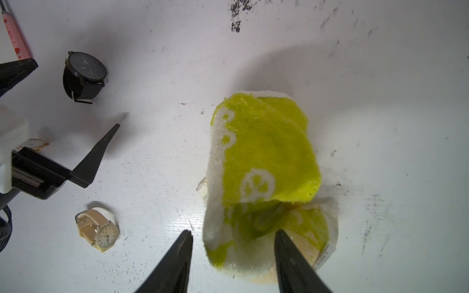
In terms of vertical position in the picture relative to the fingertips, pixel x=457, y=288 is further down.
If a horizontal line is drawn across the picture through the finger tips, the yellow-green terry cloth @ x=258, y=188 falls above it.
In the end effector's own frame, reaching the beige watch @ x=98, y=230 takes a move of 7.9 inches to the left, 5.0 inches down and 4.0 inches forward.
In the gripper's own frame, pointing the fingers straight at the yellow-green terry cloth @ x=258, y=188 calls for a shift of 0.6 inches to the right and 0.9 inches up.
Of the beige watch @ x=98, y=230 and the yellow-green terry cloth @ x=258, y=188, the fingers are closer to the yellow-green terry cloth.
